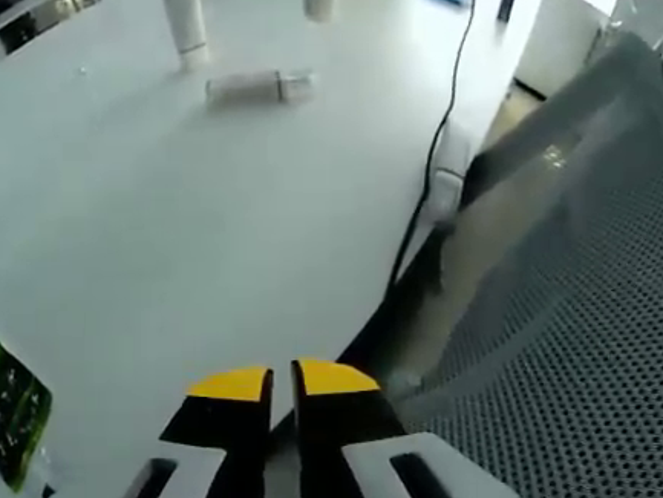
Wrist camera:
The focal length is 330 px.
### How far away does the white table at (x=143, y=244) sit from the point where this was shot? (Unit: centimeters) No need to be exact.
23 centimeters or so.

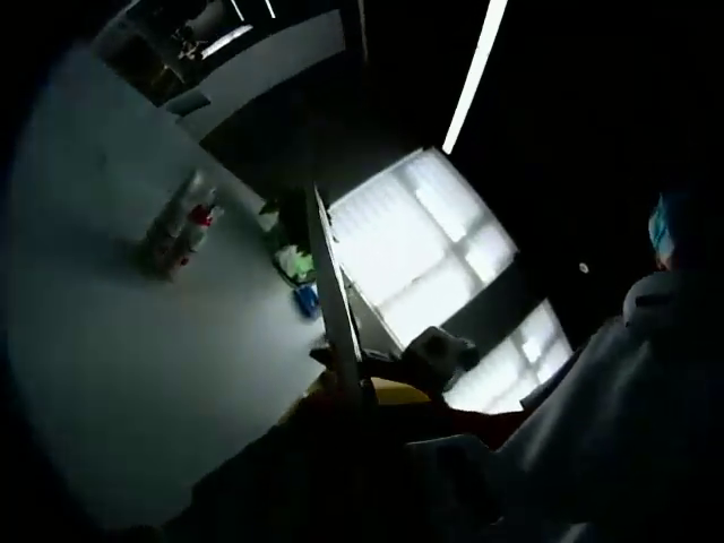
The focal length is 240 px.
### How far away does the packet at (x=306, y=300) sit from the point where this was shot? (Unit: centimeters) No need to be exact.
94 centimeters or so.

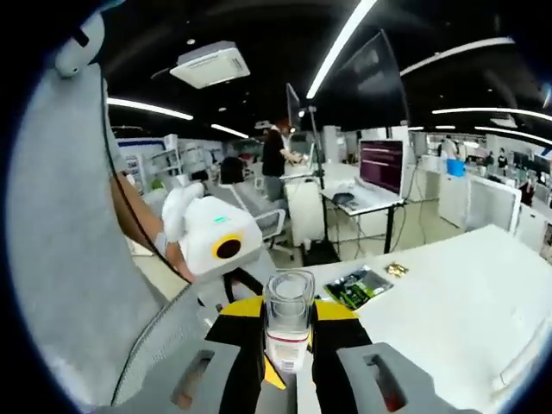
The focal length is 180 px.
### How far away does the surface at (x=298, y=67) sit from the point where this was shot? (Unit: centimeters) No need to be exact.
244 centimeters or so.

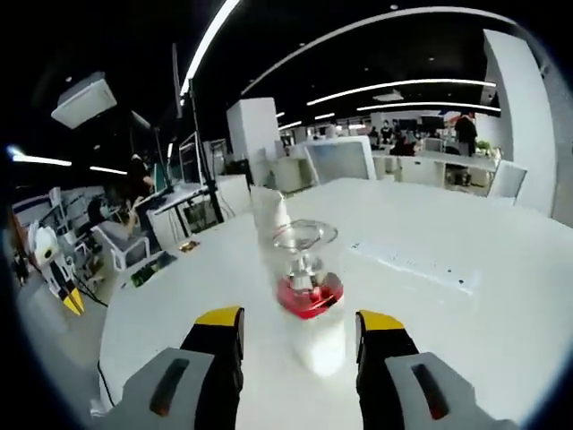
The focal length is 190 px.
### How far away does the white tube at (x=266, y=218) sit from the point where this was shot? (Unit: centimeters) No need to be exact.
13 centimeters or so.

